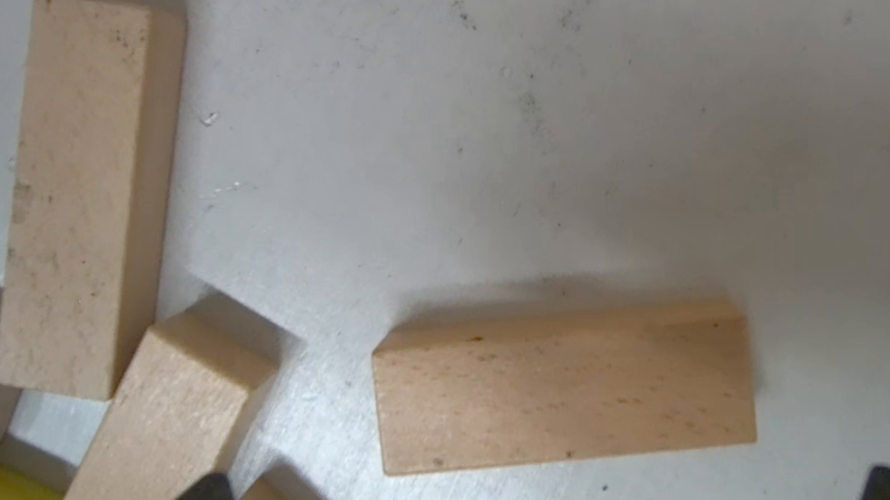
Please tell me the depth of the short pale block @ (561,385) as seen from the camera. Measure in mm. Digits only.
152
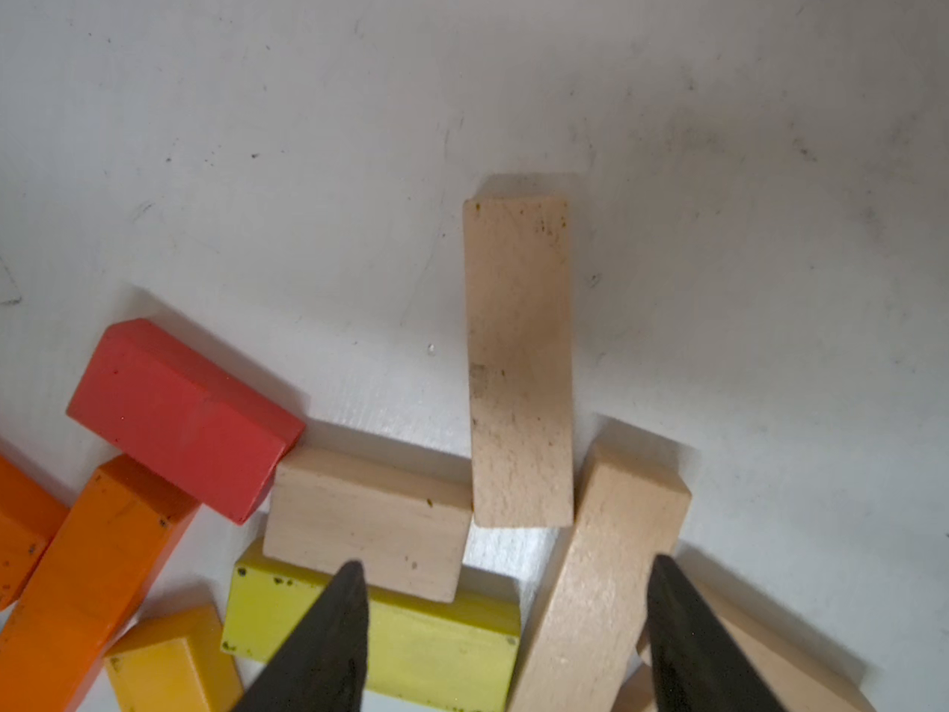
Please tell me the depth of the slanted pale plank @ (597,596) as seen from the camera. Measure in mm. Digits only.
159
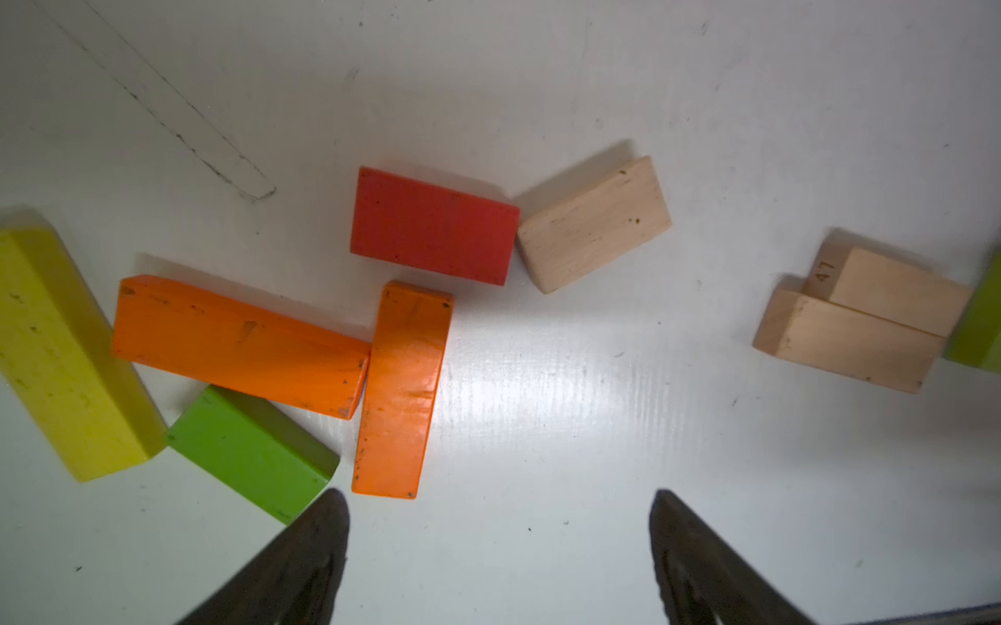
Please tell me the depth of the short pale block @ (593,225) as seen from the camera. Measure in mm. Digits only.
137
